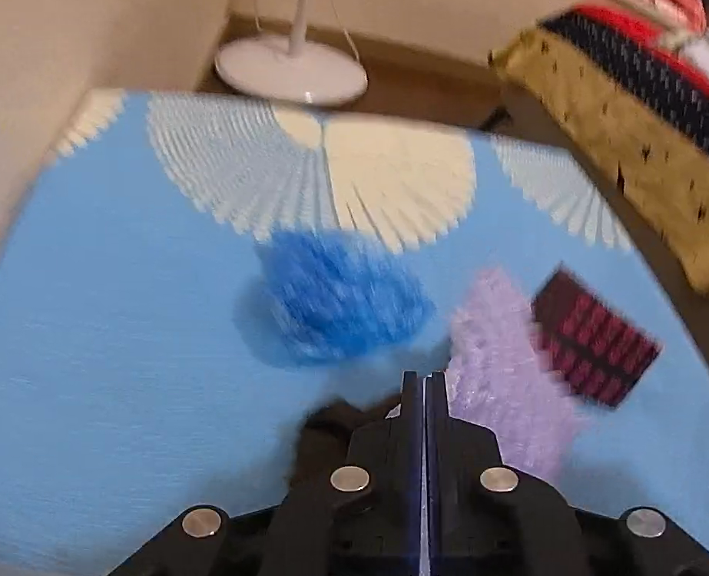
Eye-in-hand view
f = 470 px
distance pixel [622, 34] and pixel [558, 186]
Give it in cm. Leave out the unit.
53.6
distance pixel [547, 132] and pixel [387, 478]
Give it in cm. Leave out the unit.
90.4
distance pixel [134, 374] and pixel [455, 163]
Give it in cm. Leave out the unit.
28.9
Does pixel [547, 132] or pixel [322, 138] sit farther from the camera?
pixel [547, 132]
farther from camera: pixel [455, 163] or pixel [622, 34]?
pixel [622, 34]
